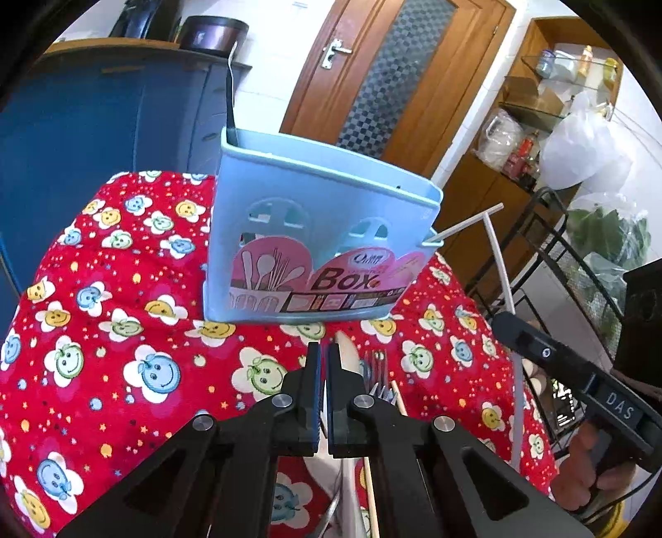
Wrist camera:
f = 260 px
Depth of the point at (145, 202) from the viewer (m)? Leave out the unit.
0.253
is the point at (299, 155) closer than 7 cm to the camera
no
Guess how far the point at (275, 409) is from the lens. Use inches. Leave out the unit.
3.0
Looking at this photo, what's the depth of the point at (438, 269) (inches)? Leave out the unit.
15.5
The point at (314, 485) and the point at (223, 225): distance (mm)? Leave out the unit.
165
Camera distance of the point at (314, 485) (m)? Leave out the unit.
0.123
